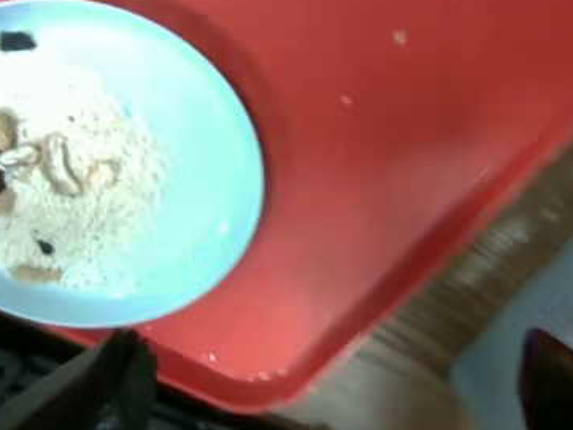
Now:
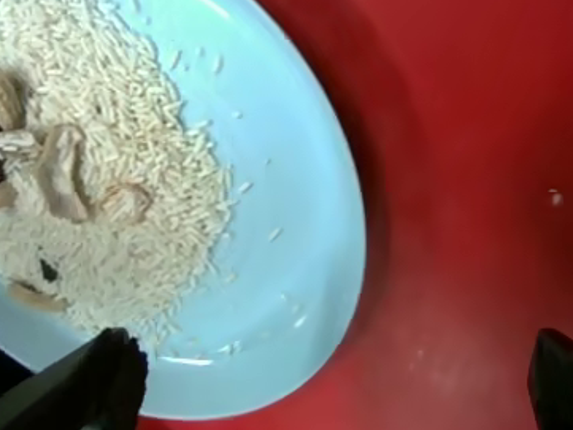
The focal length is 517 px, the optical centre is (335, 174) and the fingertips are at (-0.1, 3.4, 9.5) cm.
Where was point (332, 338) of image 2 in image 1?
[247, 232]
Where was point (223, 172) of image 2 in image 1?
[161, 138]
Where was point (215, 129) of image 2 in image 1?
[150, 113]
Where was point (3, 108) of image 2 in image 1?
[3, 134]
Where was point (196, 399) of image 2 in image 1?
[166, 301]
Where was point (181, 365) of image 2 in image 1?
[156, 283]
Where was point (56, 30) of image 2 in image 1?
[30, 76]
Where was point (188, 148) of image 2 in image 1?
[136, 128]
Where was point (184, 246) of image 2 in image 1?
[146, 193]
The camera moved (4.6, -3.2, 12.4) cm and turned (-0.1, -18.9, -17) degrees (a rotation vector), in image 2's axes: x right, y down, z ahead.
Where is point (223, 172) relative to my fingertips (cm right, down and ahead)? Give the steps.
Match in image 1: (161, 138)
Lens distortion: small
Corrected for the turn = (161, 138) rotated by (0.1, 18.9, 17) degrees = (352, 116)
Shift in x = 352 - 223 = 129 px
Pixels from centre = 352 - 335 = 17 px
Depth = (focal length · move right - pixels from centre · move ahead) / shift = (517 · 4.6 - 17 · 12.4) / 129 = (2378.2 - 210.8) / 129 = 2167.4 / 129 = 16.8 cm
Right of the camera = (x - centre x) · depth / focal length = (223 - 335) · 16.8 / 517 = -3.6 cm
Down from the camera = (y - centre y) · depth / focal length = (172 - 174) · 16.8 / 517 = -0.1 cm
Offset = (right, down, depth) - fingertips = (-3.6, -0.1, 16.8) - (-0.1, 3.4, 9.5) = (-3.5, -3.5, 7.3) cm
Between the fingers? no
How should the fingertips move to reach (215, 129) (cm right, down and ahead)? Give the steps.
Match in image 1: (150, 113)
Lens distortion: small
Corrected for the turn = (150, 113) rotated by (0.1, 18.9, 17) degrees = (350, 91)
Shift in x = 350 - 215 = 135 px
Pixels from centre = 350 - 335 = 15 px
Depth = (focal length · move right - pixels from centre · move ahead) / shift = (517 · 4.6 - 15 · 12.4) / 135 = (2378.2 - 186) / 135 = 2192.2 / 135 = 16.2 cm
Right of the camera = (x - centre x) · depth / focal length = (215 - 335) · 16.2 / 517 = -3.8 cm
Down from the camera = (y - centre y) · depth / focal length = (129 - 174) · 16.2 / 517 = -1.4 cm
Offset = (right, down, depth) - fingertips = (-3.8, -1.4, 16.2) - (-0.1, 3.4, 9.5) = (-3.7, -4.8, 6.7) cm
Between the fingers? no
